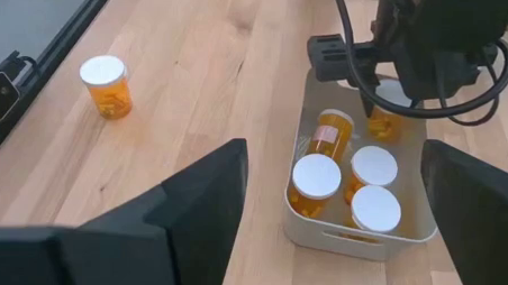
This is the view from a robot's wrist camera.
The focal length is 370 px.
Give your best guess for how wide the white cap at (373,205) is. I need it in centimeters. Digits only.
4.5

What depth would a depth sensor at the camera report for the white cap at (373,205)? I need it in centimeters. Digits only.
32.8

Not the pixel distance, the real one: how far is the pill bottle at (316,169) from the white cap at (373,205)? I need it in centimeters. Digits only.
6.1

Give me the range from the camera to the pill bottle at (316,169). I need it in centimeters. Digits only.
34.3

